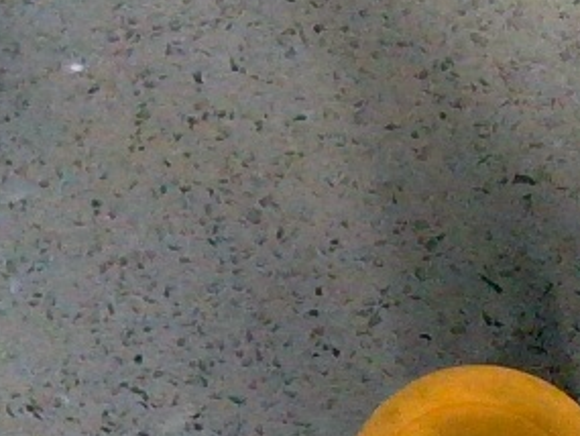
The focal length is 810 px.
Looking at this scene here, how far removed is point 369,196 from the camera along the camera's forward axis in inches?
7.58

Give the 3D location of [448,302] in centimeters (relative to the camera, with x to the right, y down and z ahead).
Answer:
(3.6, 1.9, 17.9)

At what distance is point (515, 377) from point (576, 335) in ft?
0.212

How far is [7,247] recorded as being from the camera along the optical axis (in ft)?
0.727

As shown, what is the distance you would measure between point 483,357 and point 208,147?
0.286 feet

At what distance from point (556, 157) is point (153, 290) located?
0.102 metres

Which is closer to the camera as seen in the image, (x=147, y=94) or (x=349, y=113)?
(x=349, y=113)

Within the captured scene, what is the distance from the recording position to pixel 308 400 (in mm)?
185

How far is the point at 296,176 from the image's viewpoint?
200 mm

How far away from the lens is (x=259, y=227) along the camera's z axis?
0.200m

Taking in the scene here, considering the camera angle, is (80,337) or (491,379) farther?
(80,337)

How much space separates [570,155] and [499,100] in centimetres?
2.1

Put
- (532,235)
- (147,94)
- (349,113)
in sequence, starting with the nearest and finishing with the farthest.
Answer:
(532,235), (349,113), (147,94)

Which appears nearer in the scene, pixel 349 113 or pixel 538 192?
pixel 538 192

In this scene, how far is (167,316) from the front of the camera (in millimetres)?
202

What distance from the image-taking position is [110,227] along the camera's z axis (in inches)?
8.40

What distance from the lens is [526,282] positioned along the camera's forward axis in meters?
0.174

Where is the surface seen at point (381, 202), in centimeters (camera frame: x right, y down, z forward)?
(2.2, -0.3, 19.1)

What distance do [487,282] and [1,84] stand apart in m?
0.146

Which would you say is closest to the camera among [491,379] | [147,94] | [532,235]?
[491,379]

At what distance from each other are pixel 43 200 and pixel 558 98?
5.25 inches

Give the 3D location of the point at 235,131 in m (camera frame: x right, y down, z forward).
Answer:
(-0.013, -0.021, 0.209)

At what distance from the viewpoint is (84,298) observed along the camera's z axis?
0.691ft
